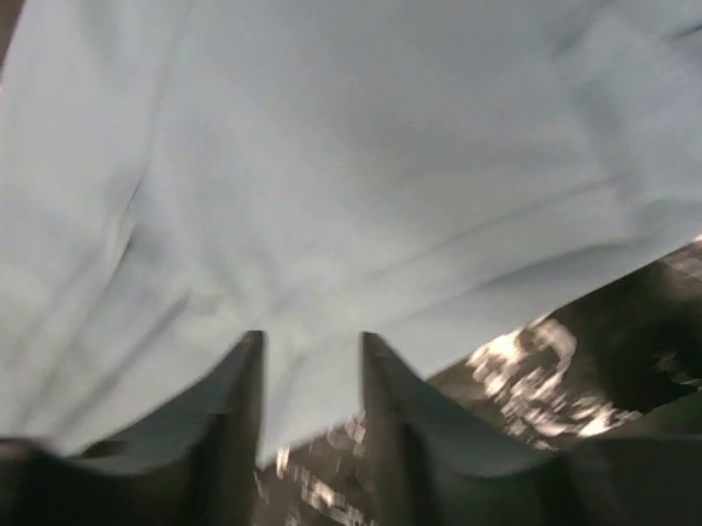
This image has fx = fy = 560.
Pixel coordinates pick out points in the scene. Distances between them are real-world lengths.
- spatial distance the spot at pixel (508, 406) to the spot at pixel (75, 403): 0.300 metres
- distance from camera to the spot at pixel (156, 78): 0.255 metres
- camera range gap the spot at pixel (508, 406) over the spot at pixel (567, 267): 0.051 metres
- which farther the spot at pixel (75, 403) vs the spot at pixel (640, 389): The spot at pixel (75, 403)
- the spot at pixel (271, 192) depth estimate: 0.264 metres
